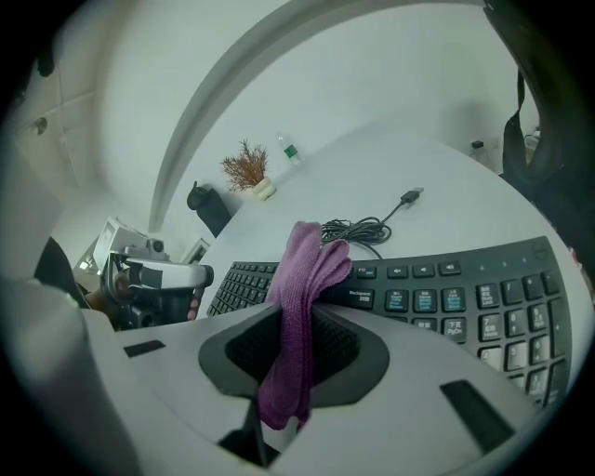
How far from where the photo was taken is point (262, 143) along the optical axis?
78.0 centimetres

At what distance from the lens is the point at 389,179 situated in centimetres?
20.1

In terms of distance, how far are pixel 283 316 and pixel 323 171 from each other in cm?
43.6

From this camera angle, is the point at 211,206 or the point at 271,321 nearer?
the point at 271,321

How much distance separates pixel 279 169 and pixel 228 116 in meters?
0.490

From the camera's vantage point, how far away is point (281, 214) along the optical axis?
376mm

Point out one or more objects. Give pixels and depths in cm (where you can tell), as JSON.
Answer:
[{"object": "keys", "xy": [447, 298]}, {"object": "cloth", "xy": [306, 271], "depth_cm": 10.5}]

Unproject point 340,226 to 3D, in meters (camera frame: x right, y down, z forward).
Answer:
(0.054, -0.012, 0.173)

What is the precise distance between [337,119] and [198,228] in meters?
1.792

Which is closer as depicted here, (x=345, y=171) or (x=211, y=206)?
(x=345, y=171)

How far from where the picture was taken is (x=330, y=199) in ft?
0.889

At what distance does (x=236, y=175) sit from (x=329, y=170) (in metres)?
0.409

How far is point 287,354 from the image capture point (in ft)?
0.283

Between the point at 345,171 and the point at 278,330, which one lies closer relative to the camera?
the point at 278,330

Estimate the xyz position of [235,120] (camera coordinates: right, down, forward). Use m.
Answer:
(-0.388, -0.722, 0.692)

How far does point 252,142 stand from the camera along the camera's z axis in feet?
2.576

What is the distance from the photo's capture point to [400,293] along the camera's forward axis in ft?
0.271

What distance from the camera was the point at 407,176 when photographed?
0.587ft
